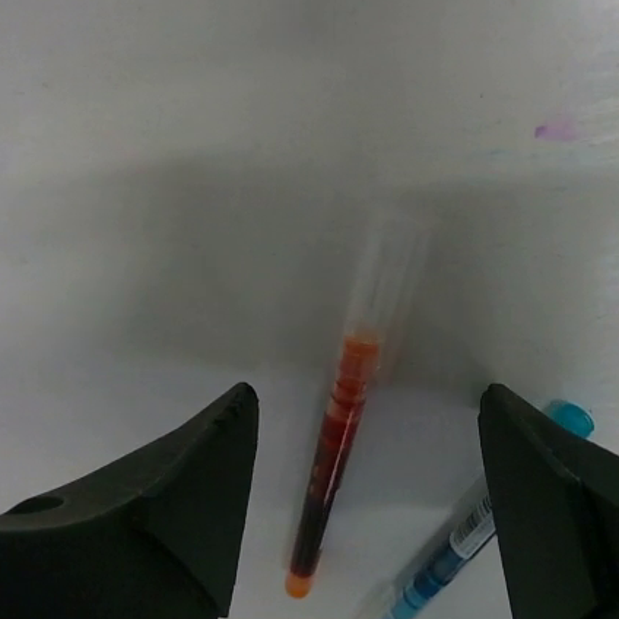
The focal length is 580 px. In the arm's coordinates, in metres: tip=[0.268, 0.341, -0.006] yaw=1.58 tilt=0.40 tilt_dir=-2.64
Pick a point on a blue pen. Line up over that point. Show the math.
Blue pen: pixel (403, 602)
Where the gripper would land: (370, 392)
Gap right in the image: about 0.009 m
Gap up in the image: about -0.087 m
Image right, in the arm's axes = (cos(yaw), sin(yaw)) = (cos(1.58), sin(1.58)) = (-0.009, 1.000)
Image up, in the arm's axes = (-sin(yaw), cos(yaw)) = (-1.000, -0.009)
Move = gap right * image right + gap up * image up = 0.009 * (-0.009, 1.000) + (-0.087) * (-1.000, -0.009) = (0.087, 0.010) m
New position = tip + move = (0.268, 0.341) + (0.087, 0.010) = (0.355, 0.351) m
Distance to move = sqrt(0.087^2 + 0.010^2) = 0.088 m
Already lined up (within 0.02 m)? 0.088 >= 0.02, so no
